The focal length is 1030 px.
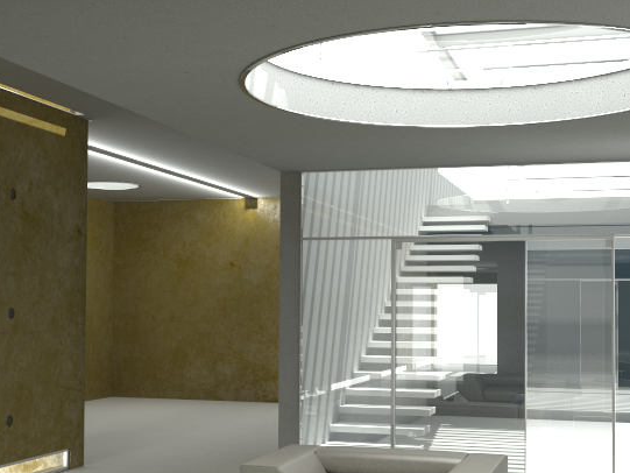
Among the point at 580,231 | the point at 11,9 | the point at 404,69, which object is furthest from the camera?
the point at 580,231

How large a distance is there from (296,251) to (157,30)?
4632 mm

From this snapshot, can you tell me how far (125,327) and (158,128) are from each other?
7.50 meters

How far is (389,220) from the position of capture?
877cm

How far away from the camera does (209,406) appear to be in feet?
51.7

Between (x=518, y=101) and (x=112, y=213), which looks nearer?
(x=518, y=101)

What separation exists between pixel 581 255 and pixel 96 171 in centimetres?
746

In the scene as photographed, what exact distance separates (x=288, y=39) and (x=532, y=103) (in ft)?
8.21

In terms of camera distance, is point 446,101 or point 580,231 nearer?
point 446,101

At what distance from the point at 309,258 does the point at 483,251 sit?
1.50 meters

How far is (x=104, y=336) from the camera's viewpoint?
55.8 feet

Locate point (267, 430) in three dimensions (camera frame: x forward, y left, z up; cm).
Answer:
(1266, 59, -240)

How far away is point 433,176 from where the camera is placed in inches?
342

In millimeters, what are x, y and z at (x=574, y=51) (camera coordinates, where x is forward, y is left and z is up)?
(5946, -1474, 1046)

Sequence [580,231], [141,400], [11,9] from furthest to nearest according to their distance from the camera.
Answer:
[141,400] → [580,231] → [11,9]

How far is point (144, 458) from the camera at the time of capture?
10195 millimetres

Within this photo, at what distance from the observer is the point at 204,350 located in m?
16.8

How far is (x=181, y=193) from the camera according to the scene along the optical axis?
1629 cm

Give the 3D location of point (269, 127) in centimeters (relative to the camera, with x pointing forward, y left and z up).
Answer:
(686, 30, 72)

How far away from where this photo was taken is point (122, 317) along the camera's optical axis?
679 inches

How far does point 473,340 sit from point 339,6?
4828mm

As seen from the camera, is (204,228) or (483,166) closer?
(483,166)

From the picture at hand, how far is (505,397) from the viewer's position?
8.35 m
